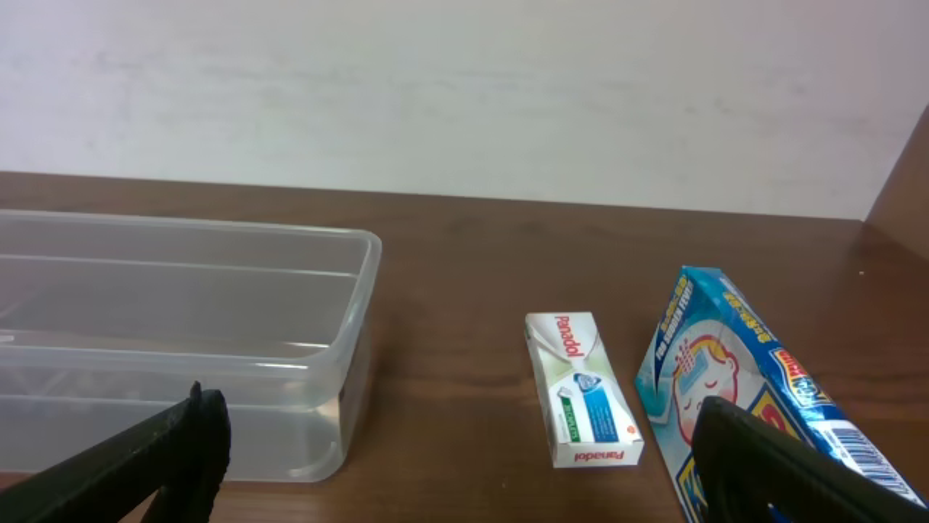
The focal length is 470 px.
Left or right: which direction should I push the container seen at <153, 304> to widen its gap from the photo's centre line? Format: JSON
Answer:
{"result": "left"}
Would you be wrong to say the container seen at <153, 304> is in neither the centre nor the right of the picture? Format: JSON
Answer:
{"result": "no"}
